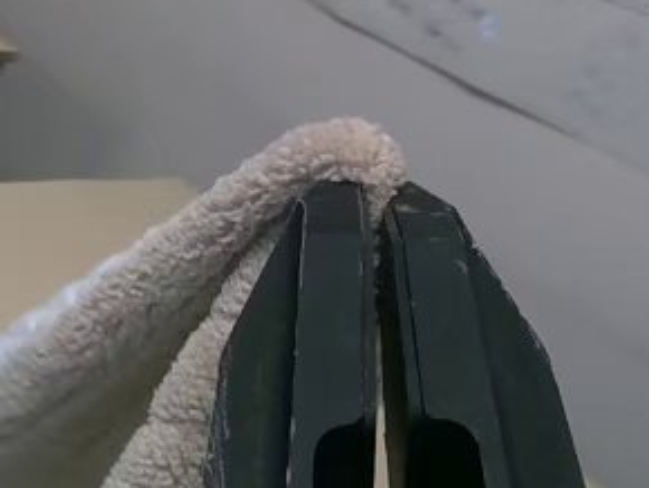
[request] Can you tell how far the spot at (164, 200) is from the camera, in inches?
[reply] 47.0 in
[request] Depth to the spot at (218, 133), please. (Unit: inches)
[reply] 58.2 in
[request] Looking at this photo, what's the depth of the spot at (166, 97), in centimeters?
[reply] 152.3 cm
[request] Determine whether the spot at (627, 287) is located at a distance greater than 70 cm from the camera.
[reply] yes
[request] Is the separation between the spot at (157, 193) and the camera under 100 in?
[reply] yes
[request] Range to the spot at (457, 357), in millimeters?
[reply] 93 mm
